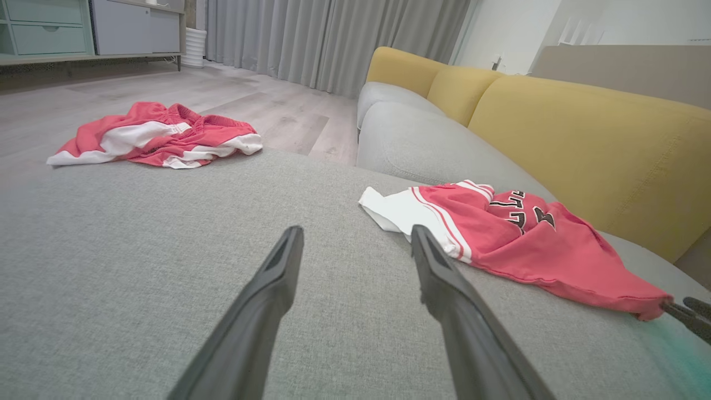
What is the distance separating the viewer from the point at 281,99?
2.48 metres

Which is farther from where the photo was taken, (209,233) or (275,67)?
(275,67)

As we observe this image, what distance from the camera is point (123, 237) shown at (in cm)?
22.2

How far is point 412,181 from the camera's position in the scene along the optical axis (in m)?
0.49

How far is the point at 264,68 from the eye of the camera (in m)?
3.45

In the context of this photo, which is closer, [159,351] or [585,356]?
[159,351]

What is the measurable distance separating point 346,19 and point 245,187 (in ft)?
11.91

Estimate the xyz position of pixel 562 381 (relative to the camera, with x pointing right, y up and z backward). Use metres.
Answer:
(0.166, -0.137, -0.209)

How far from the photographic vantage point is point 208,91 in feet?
6.96

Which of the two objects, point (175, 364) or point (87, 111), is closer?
point (175, 364)

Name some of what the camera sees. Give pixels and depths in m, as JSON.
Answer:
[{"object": "yellow backrest", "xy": [584, 127], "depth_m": 0.800}]

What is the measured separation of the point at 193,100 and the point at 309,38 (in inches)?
81.63

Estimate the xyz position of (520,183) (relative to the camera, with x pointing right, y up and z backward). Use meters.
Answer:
(0.460, 0.079, -0.749)

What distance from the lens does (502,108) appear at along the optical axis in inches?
50.97

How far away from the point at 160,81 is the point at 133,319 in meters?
2.50

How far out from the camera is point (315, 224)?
0.29 meters

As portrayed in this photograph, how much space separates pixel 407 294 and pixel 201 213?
0.21 m

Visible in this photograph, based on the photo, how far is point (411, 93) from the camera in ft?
7.71
